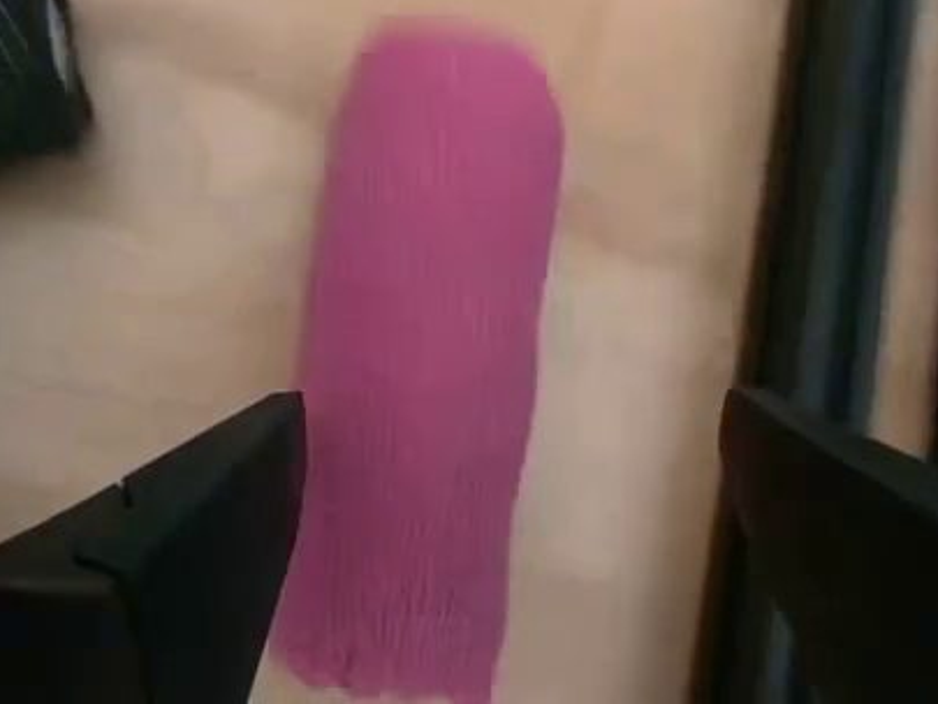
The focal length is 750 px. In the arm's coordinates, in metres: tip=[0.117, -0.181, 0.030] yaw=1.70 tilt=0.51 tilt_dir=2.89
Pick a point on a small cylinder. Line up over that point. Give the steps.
Small cylinder: pixel (424, 343)
Spot straight below the gripper: (480, 414)
Offset right in the image ≈ -0.011 m
Offset up in the image ≈ 0.011 m
Image right, in the arm's axes = (cos(yaw), sin(yaw)) = (cos(1.70), sin(1.70)) = (-0.129, 0.992)
Image up, in the arm's axes = (-sin(yaw), cos(yaw)) = (-0.992, -0.129)
Move = offset right × image right + offset up × image up = -0.011 × (-0.129, 0.992) + 0.011 × (-0.992, -0.129) = (-0.009, -0.012) m
Target = tip + move = (0.117, -0.181) + (-0.009, -0.012) = (0.108, -0.193) m
Distance to move = √((-0.009)² + (-0.012)²) = 0.015 m
Lined up before moving (within 0.02 m)? 0.015 < 0.02, so yes
